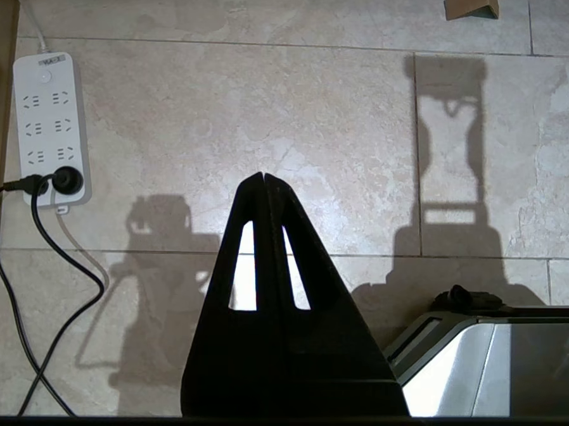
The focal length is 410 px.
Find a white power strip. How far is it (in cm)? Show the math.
Location: (52, 137)
Opposite edges: (45, 54), (58, 205)
Span in pixels = √((58 − 45)² + (205 − 54)²) = 152 px
True span ≈ 22.6 cm
Depth = focal length × true span ÷ span in pixels = 410 × 22.6 ÷ 152 = 61.0 cm
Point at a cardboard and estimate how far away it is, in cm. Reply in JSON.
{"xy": [474, 2], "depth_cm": 64.2}
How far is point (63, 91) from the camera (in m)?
0.60
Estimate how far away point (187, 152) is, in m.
0.63
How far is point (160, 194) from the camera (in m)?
0.62
